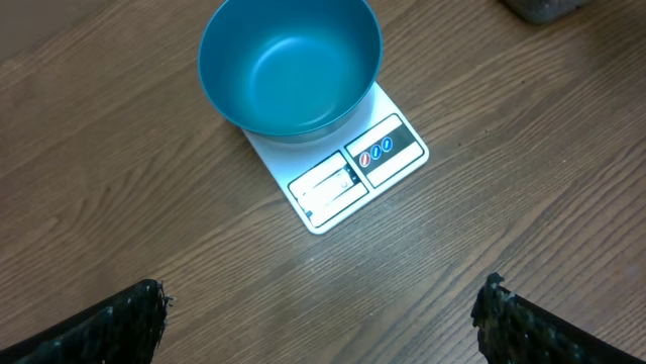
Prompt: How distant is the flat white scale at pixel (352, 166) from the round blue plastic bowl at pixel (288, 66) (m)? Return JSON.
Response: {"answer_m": 0.131}

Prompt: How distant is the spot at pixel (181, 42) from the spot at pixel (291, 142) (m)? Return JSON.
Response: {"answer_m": 0.250}

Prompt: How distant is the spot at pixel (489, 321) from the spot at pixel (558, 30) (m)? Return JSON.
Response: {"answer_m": 0.434}

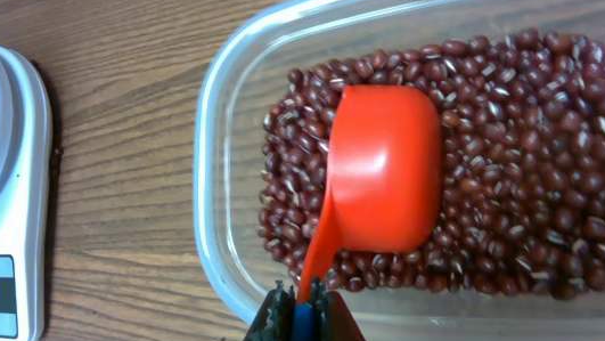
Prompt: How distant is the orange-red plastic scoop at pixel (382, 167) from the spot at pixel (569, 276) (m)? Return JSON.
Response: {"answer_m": 0.075}

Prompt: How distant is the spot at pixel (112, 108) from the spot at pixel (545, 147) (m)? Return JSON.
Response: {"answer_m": 0.261}

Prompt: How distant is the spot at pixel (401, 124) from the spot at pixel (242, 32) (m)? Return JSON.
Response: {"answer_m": 0.132}

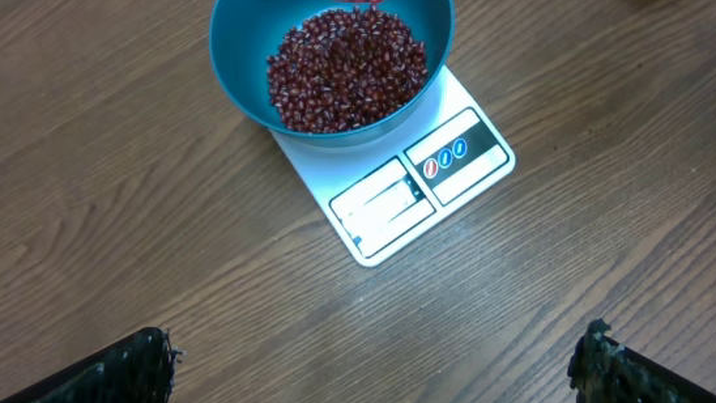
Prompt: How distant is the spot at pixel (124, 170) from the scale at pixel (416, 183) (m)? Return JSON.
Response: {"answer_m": 0.269}

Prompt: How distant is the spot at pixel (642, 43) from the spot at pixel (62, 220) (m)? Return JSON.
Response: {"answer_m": 0.545}

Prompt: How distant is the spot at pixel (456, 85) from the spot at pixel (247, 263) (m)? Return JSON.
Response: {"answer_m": 0.230}

